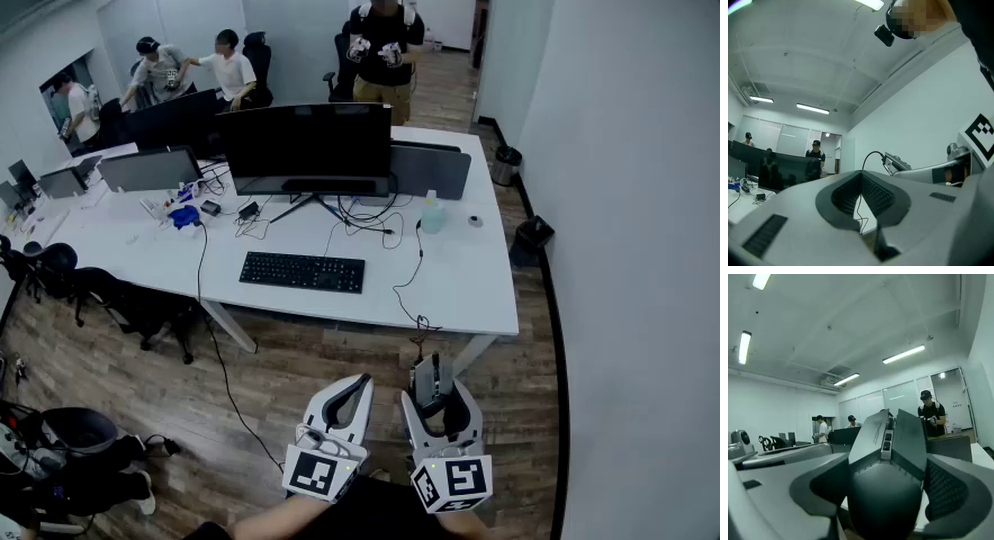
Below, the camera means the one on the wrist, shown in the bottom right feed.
### What's the distance from my viewpoint to point (912, 384), in centimetres?
305

### distance from camera to point (907, 300), in centimetres?
167

### Relative to point (992, 381), how far back does point (952, 418) sit, in centimetres?
143

